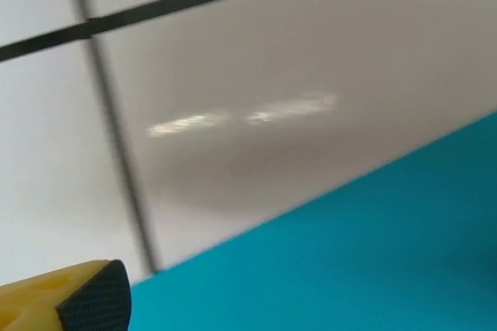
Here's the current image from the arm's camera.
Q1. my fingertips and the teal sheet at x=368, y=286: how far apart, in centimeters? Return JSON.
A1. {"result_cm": 1.7}

